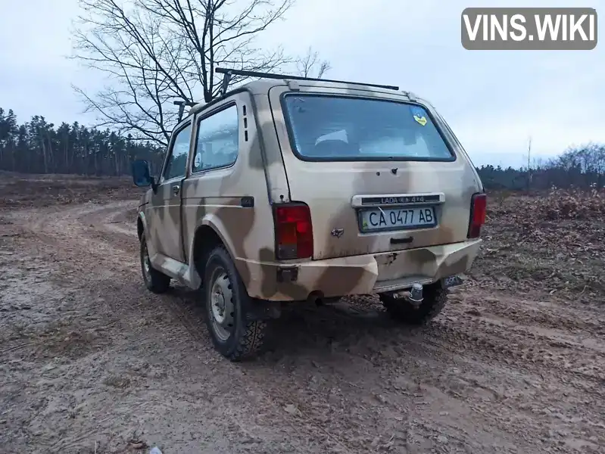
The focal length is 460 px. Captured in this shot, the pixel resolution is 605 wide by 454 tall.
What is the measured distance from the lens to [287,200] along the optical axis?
8.67ft

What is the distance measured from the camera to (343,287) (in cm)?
283

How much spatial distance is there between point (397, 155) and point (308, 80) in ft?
2.65

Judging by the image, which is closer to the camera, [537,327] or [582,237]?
[537,327]

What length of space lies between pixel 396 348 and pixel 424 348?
0.21 metres

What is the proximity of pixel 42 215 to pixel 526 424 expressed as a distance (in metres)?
15.8

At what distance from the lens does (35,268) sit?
21.8 ft

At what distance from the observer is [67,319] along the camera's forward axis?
430 centimetres

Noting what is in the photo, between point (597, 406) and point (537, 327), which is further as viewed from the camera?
point (537, 327)

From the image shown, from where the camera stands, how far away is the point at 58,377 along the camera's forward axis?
310 cm

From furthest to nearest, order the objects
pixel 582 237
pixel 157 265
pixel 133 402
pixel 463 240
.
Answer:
pixel 582 237, pixel 157 265, pixel 463 240, pixel 133 402

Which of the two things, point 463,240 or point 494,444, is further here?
point 463,240

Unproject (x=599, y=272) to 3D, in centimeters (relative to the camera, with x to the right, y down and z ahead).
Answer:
(325, 50, 504)

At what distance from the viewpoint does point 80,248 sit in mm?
8617

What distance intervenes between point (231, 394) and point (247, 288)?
2.14 feet

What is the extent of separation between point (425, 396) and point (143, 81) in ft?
41.9

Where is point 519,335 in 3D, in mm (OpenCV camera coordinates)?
(1721, 864, 3658)

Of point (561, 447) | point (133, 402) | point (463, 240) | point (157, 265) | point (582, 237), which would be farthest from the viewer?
point (582, 237)

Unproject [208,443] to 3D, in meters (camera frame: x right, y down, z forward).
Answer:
(-0.47, 1.09, 2.32)

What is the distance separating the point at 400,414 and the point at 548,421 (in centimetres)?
77

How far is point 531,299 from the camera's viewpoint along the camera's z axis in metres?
4.61

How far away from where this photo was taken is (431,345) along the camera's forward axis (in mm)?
3512

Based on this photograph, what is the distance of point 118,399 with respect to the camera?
279 cm
